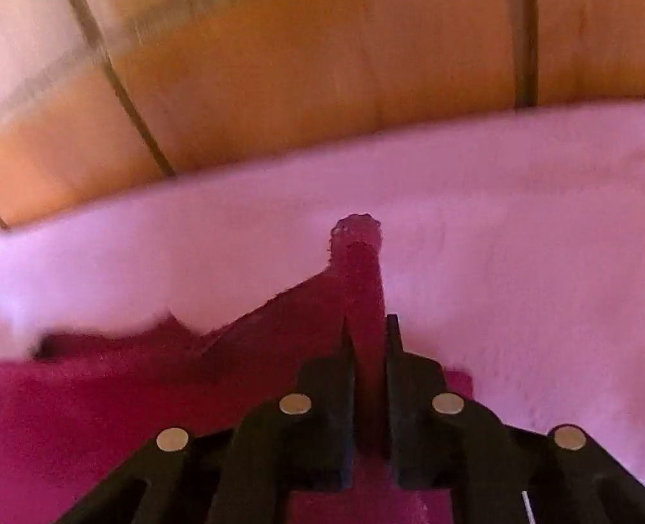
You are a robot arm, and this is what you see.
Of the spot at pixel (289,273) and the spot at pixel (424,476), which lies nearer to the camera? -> The spot at pixel (424,476).
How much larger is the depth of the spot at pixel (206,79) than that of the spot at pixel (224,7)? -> ~5.2 centimetres.
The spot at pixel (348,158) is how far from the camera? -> ~31.2 centimetres.
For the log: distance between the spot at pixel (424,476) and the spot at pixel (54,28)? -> ~42.0 centimetres.
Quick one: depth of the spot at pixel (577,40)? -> ~24.8 centimetres.
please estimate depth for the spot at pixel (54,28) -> ~26.0 centimetres.
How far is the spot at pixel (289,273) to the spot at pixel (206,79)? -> ~19.5 centimetres.
